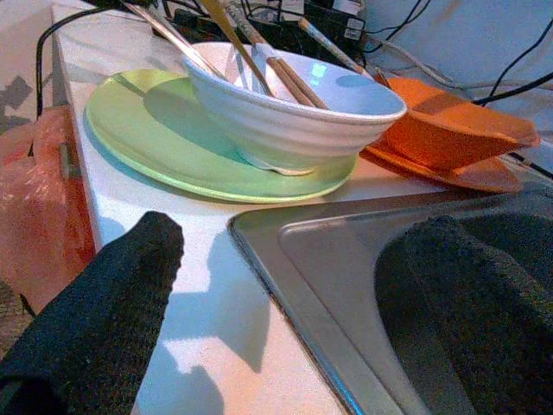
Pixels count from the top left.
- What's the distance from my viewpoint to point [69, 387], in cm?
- 5.1 centimeters
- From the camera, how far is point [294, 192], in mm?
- 227 millimeters
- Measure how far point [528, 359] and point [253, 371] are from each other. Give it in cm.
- 9.1 centimeters
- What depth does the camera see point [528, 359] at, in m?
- 0.061 meters
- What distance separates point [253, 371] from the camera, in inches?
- 5.0 inches
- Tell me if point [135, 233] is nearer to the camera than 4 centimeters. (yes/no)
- no
